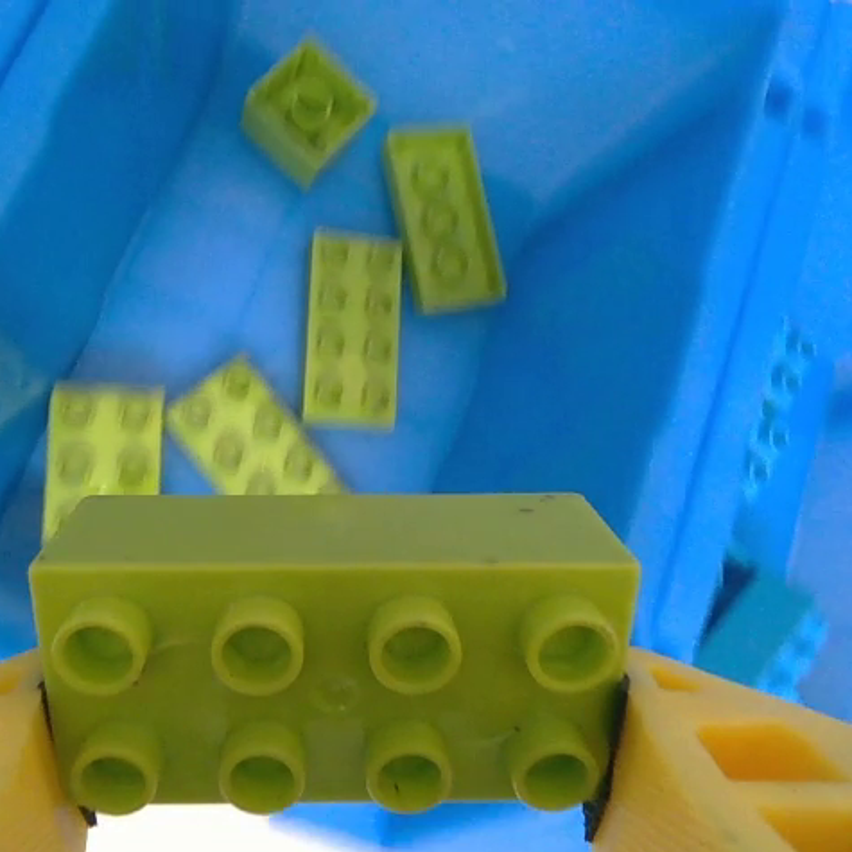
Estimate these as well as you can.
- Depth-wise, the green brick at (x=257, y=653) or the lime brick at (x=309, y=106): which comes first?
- the green brick
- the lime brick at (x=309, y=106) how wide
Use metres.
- 0.036 metres
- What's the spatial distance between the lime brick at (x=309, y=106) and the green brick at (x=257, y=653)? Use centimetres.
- 20.4 centimetres
